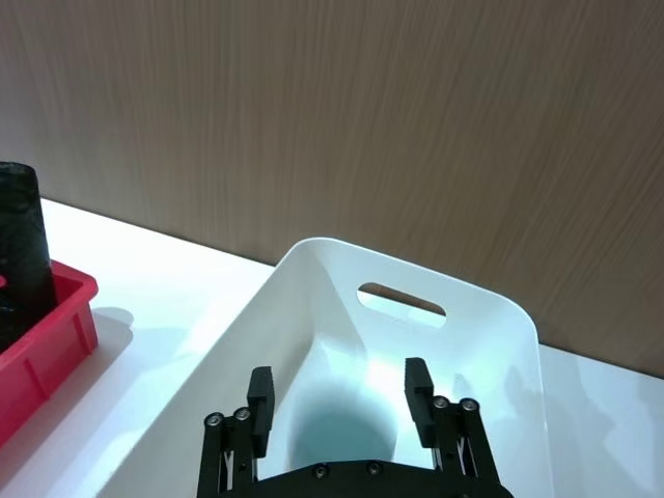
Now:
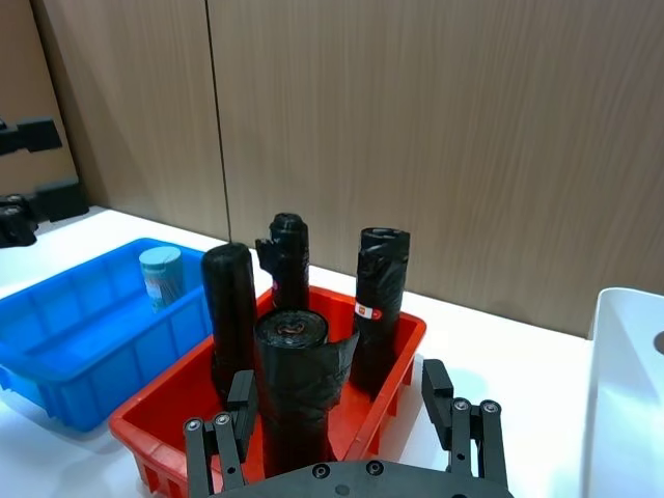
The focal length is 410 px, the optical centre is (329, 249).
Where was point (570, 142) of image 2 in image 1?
[291, 56]
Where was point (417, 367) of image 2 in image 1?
[119, 329]
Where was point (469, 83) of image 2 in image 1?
out of view
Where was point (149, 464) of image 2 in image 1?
out of view
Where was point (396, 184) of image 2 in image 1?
[112, 96]
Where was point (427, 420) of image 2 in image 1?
[98, 398]
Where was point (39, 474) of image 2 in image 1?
out of view
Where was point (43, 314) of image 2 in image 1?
out of view
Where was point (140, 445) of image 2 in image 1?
out of view
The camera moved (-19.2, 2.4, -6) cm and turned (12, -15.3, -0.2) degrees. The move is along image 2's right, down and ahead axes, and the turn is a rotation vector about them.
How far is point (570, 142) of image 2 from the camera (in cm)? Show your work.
Match in image 1: (291, 56)
Lens distortion: small
Corrected for the turn = (291, 56) rotated by (-12, 15.3, 0.2) degrees = (401, 152)
Shift in x = 401 - 570 = -169 px
Pixels from centre = 401 - 329 = 72 px
Depth = (focal length * move right - pixels from centre * move ahead) / shift = (410 * (-19.2) - 72 * (-6)) / (-169) = (-7872 - (-432)) / (-169) = -7440 / (-169) = 44.0 cm
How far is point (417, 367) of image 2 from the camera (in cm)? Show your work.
Match in image 1: (119, 329)
Lens distortion: small
Corrected for the turn = (119, 329) rotated by (-12, 15.3, 0.2) degrees = (235, 411)
Shift in x = 235 - 417 = -182 px
Pixels from centre = 235 - 329 = -94 px
Depth = (focal length * move right - pixels from centre * move ahead) / shift = (410 * (-19.2) - (-94) * (-6)) / (-182) = (-7872 - 564) / (-182) = -8436 / (-182) = 46.4 cm
